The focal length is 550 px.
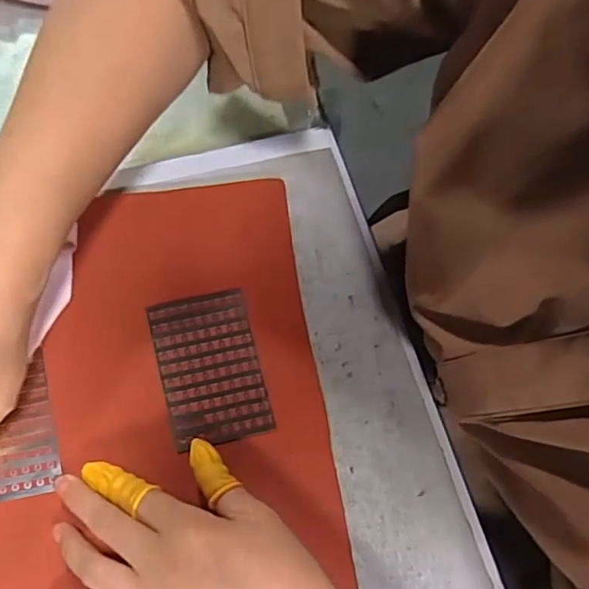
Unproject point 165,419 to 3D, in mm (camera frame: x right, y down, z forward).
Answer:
(-71, 69, 289)

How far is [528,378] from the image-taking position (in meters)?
0.221

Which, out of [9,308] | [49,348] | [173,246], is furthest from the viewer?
[173,246]

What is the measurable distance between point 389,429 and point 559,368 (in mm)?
122

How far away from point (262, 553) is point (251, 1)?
0.778ft

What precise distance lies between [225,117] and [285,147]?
4.6 cm

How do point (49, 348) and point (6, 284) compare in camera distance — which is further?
point (49, 348)

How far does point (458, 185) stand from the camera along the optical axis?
24.0cm

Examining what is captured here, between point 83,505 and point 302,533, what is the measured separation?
0.372ft

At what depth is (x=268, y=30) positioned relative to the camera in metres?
0.273

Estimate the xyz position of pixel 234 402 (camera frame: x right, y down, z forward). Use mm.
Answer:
(-34, 61, 300)

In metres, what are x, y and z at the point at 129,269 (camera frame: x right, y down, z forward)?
(-0.098, -0.013, 0.320)

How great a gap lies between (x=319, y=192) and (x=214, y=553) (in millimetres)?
235

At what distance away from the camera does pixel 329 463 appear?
29.6cm

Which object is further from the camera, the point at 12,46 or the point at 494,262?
the point at 12,46

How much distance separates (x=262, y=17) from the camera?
0.268m

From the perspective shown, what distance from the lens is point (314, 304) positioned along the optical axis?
345 millimetres

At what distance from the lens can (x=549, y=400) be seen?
0.219 m

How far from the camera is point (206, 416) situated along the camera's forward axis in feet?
0.966

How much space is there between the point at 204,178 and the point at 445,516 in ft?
0.815

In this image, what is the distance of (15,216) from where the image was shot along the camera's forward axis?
0.250m

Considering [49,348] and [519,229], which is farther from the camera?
[49,348]

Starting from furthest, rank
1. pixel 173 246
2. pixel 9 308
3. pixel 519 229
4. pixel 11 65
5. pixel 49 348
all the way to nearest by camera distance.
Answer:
pixel 11 65, pixel 173 246, pixel 49 348, pixel 9 308, pixel 519 229
